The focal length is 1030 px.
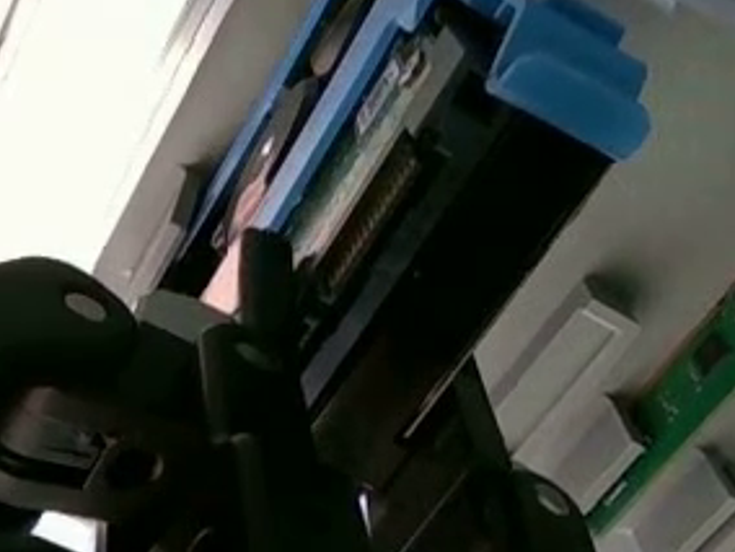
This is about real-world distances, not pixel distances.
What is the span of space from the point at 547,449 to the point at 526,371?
2.8 cm

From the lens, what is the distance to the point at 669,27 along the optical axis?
0.265 m

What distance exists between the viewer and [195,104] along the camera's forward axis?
0.877 ft

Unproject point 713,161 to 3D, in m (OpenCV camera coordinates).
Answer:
(0.089, -0.028, 0.280)

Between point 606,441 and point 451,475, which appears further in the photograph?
point 606,441

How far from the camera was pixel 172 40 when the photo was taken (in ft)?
0.876

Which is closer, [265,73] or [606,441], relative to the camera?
[265,73]

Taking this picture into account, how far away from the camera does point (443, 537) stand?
0.127m

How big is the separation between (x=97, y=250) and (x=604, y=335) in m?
0.144

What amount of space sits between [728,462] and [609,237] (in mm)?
87

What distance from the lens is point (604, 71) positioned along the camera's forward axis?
0.394 ft

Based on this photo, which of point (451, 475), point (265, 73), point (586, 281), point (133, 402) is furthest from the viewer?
point (586, 281)

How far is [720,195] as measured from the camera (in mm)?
284

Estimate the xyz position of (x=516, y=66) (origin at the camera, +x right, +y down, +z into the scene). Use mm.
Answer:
(16, -23, 118)

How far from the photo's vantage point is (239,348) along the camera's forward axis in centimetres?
11.4

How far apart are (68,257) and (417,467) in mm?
181

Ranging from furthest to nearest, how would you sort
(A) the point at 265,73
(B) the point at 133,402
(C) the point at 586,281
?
1. (C) the point at 586,281
2. (A) the point at 265,73
3. (B) the point at 133,402

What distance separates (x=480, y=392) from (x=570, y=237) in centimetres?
15.0

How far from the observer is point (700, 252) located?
11.42 inches

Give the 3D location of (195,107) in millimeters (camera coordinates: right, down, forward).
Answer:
(-45, -43, 268)

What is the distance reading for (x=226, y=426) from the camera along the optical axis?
9.9cm

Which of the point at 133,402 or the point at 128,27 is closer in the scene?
the point at 133,402

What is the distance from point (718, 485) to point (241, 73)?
17.8 centimetres
